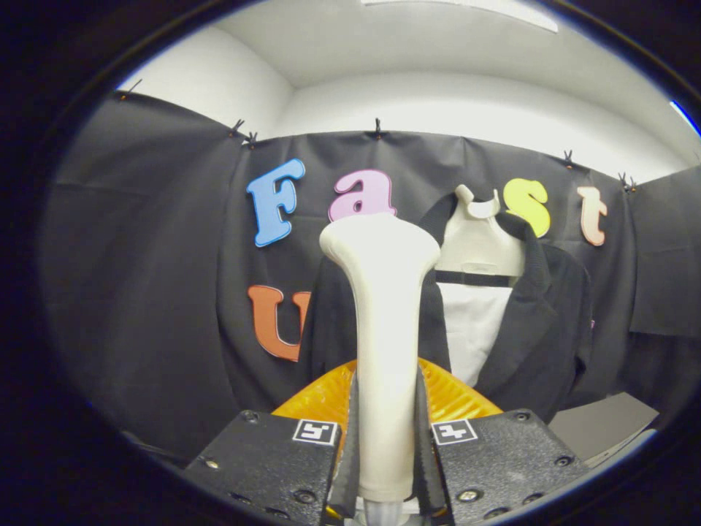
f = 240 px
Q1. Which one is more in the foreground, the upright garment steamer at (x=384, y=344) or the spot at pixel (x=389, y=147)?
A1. The upright garment steamer at (x=384, y=344), I think.

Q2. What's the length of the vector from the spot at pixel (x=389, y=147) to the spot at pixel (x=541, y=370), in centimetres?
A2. Straight line: 84.4 cm.

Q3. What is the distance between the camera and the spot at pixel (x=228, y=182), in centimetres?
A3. The depth is 75.2 cm.

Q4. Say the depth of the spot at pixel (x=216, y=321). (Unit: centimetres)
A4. I'd estimate 72.6 cm.

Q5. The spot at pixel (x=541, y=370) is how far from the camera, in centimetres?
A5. Depth: 18.2 cm.

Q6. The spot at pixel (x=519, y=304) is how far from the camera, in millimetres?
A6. Its depth is about 201 mm.

